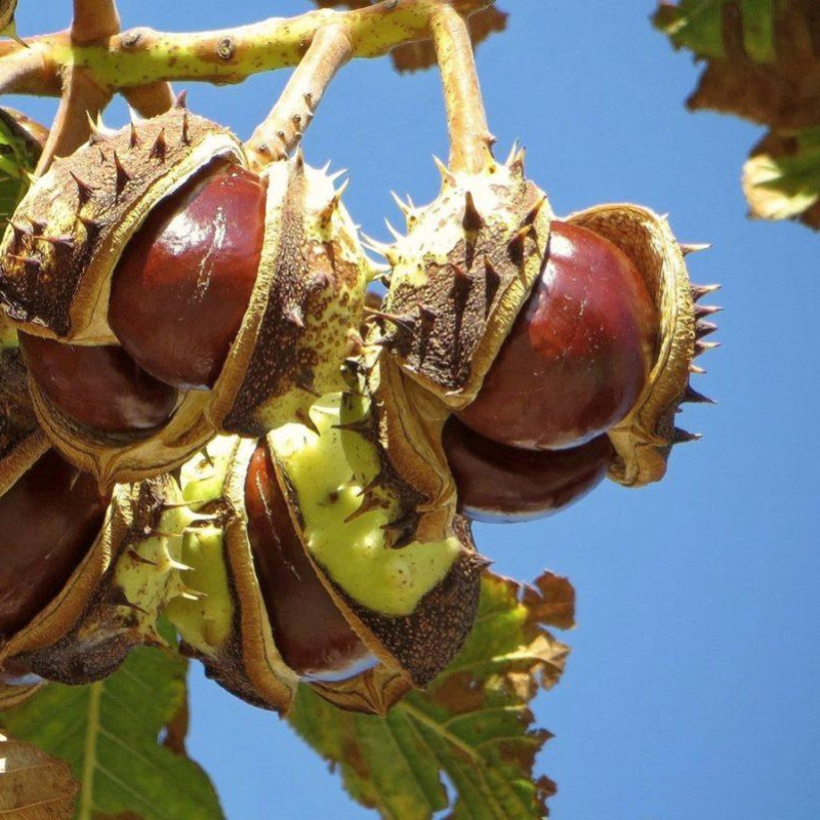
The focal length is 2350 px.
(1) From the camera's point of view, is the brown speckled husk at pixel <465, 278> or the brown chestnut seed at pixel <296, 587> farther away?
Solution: The brown chestnut seed
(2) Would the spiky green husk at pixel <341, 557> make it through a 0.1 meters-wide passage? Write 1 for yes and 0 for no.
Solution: 1
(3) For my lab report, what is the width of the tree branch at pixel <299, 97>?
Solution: 0.006 meters
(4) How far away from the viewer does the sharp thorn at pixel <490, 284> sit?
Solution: 0.342 meters
